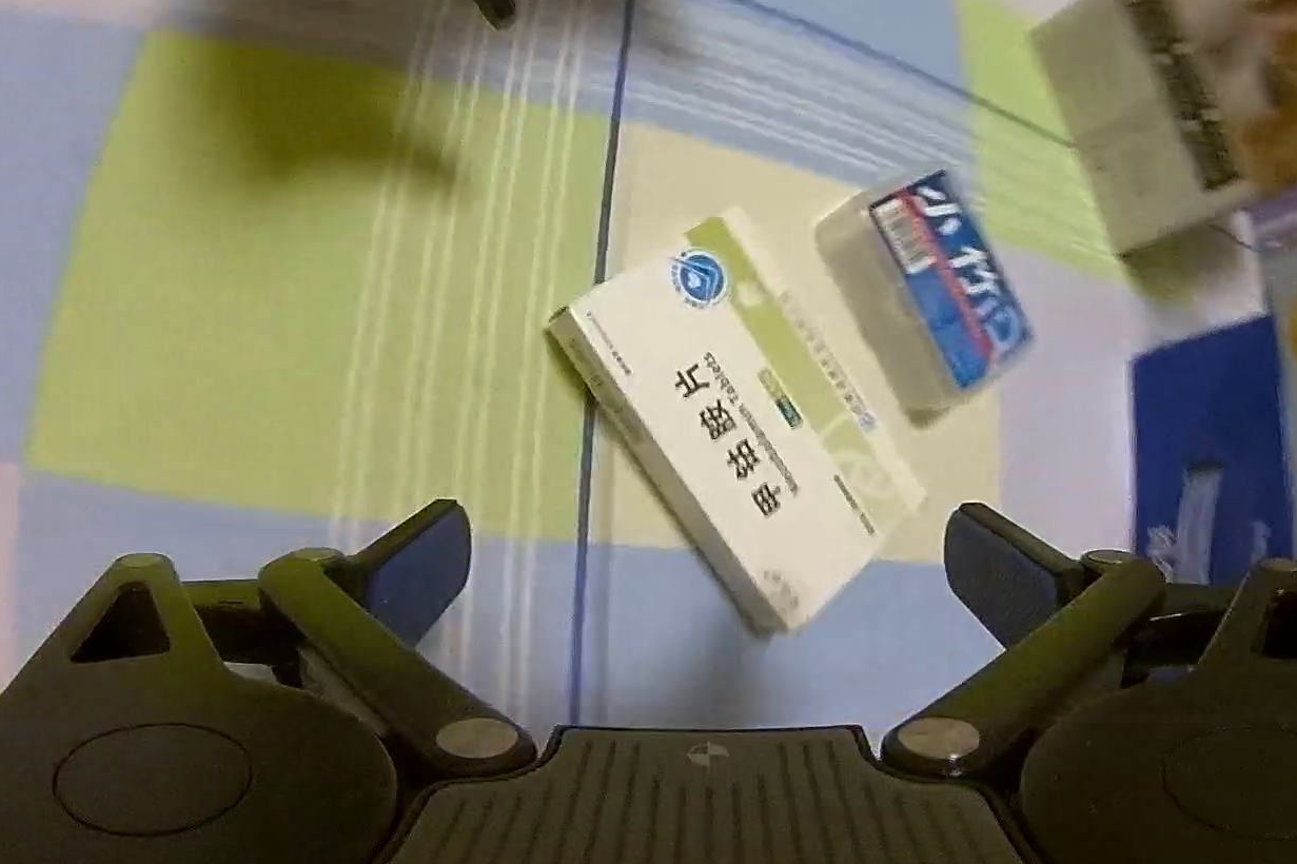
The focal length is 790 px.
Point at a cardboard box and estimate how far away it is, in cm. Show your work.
Location: (729, 399)
Edges: (641, 264), (851, 576)
Apparent size = √((851 - 641)² + (576 - 264)²) = 376 px
Actual size ≈ 10.7 cm
Distance from the camera = focal length × actual size / apparent size = 790 × 10.7 / 376 = 22.5 cm
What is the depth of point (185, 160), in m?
0.186
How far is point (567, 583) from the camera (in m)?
0.207
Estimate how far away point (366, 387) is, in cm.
19.7
